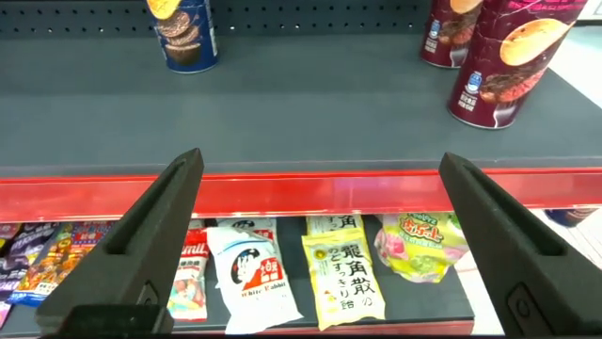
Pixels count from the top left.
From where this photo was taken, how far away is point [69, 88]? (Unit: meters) 0.361
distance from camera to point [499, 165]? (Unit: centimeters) 26.5
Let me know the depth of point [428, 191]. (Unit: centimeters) 26.0
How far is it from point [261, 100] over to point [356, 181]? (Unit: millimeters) 149
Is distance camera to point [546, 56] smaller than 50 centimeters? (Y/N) Y.
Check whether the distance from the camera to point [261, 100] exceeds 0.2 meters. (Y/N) Y.
